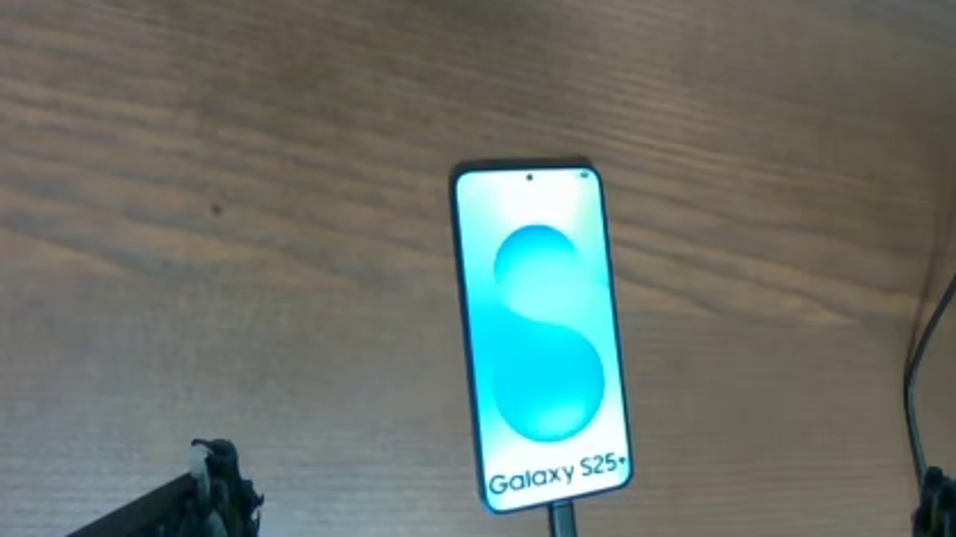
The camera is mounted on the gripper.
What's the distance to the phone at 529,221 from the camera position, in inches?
About 13.7 in from the camera.
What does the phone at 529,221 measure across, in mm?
Close to 73 mm.
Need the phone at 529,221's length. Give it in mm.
I'd guess 159 mm.
